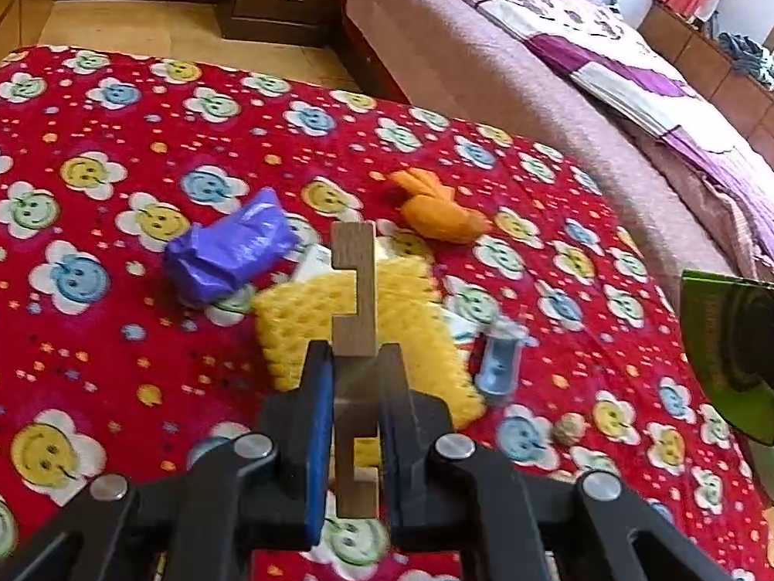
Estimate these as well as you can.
<question>Pushing the orange peel at (x=440, y=206) over toward the crumpled purple wrapper at (x=232, y=253): right or left, camera view?</question>
<answer>Left.</answer>
<question>Sliding the crumpled purple wrapper at (x=232, y=253) toward the orange peel at (x=440, y=206)? Push it right or left, as the camera sees it?</question>
<answer>Right.</answer>
